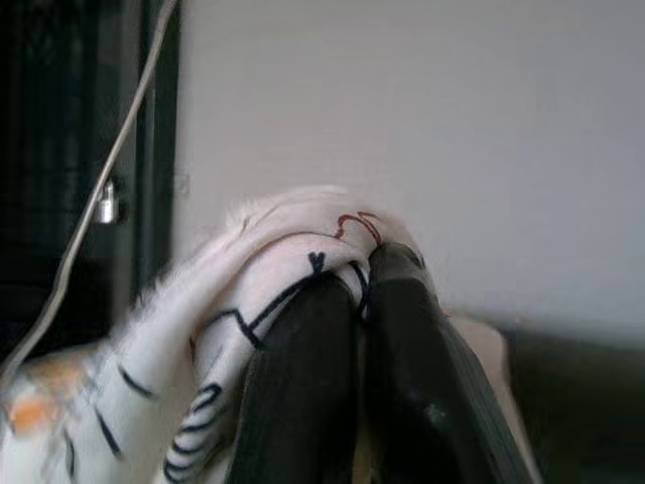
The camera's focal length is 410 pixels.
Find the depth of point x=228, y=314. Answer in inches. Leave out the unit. 2.8
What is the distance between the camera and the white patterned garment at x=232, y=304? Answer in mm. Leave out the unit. 70
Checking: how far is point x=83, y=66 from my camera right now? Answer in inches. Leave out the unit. 35.5
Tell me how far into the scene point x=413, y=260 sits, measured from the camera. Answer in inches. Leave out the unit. 3.3
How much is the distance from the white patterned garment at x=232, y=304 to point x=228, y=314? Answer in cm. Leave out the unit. 0.2
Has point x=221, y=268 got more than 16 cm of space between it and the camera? No
